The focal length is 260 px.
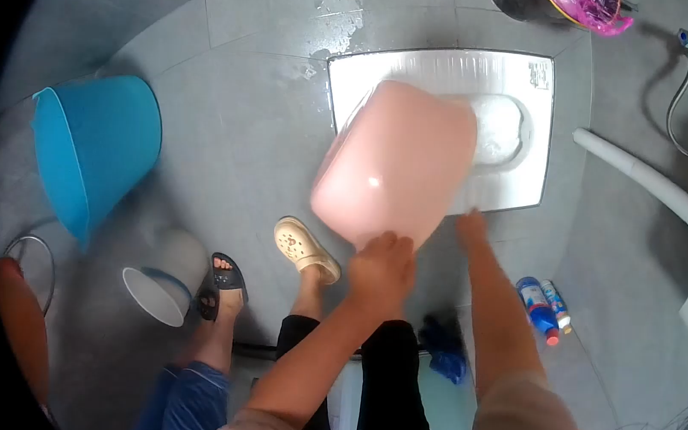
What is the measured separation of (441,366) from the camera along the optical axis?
0.76 metres

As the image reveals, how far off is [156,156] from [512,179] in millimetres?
1046

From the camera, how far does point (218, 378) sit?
0.59 m

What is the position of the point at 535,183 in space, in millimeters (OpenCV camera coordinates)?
(536, -82, 593)

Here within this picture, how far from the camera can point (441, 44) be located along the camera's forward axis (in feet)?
1.50

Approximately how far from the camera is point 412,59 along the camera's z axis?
491 millimetres

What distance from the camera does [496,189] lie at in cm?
62.0

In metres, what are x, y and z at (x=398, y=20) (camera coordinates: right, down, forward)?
(0.102, -0.416, 0.440)

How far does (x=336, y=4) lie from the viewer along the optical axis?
43.9 centimetres

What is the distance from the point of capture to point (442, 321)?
83.9 cm

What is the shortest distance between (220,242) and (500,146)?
914mm

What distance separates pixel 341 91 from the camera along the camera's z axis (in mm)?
548

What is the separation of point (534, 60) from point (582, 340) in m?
0.86

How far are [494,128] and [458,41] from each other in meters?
0.28

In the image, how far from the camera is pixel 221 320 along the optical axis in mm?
756

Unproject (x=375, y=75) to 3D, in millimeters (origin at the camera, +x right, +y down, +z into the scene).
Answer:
(62, -308, 521)

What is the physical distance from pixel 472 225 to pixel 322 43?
1.619ft
